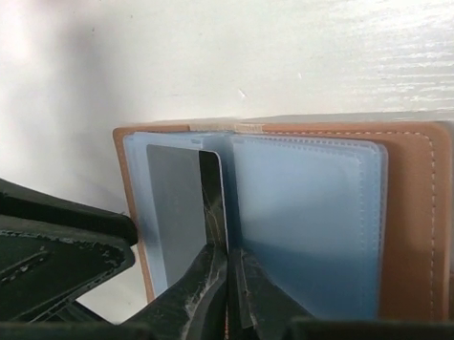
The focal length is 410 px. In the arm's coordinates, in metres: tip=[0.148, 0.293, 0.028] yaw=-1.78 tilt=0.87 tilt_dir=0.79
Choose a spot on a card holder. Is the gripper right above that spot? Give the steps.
Card holder: at (412, 216)
Going straight down, the gripper lands at: (261, 237)
Gap right in the picture ≈ 0.056 m
Gap up in the picture ≈ 0.032 m
Picture right, in the arm's axes = (cos(yaw), sin(yaw)) = (cos(-1.78), sin(-1.78)) = (-0.208, -0.978)
Picture up, in the arm's axes = (-sin(yaw), cos(yaw)) = (0.978, -0.208)
Move = gap right × picture right + gap up × picture up = 0.056 × (-0.208, -0.978) + 0.032 × (0.978, -0.208) = (0.020, -0.061) m
Goal = tip + move = (0.148, 0.293) + (0.020, -0.061) = (0.168, 0.232) m
Length of the move = √(0.020² + (-0.061)²) = 0.064 m
Lined up (within 0.02 m)? 0.064 ≥ 0.02, so no
